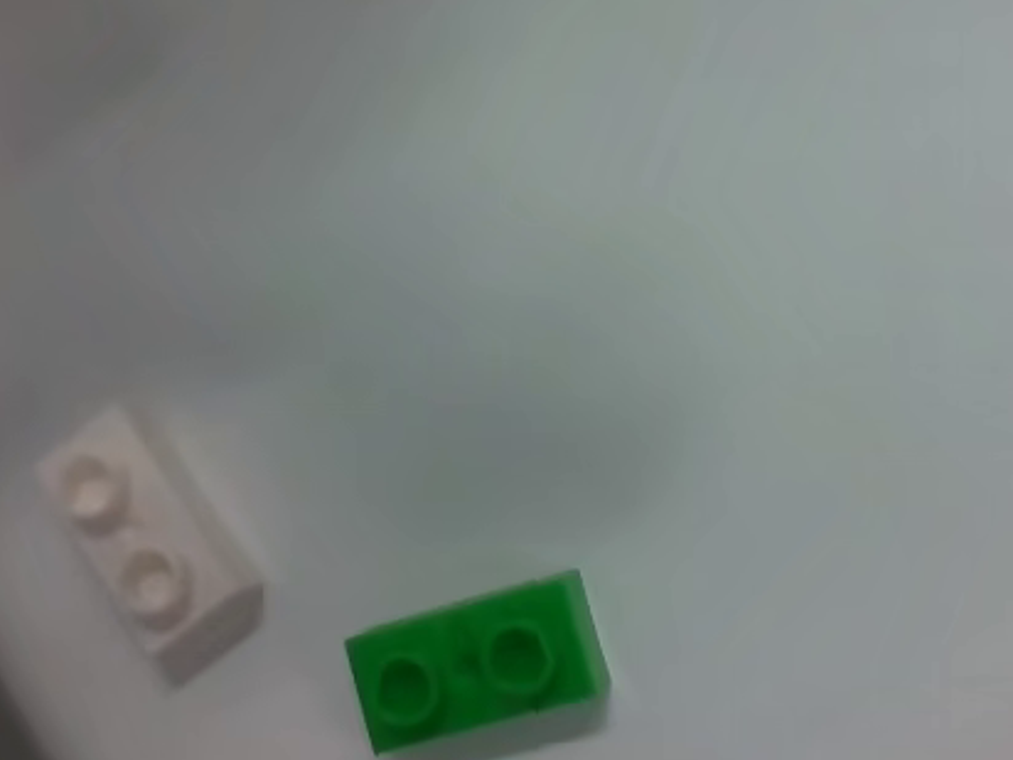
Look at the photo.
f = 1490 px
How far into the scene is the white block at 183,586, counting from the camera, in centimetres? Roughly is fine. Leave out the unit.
20
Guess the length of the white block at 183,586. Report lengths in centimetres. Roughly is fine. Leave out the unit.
4
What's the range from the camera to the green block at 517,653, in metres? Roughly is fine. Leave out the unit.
0.19
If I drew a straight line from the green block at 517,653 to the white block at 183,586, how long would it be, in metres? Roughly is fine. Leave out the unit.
0.05
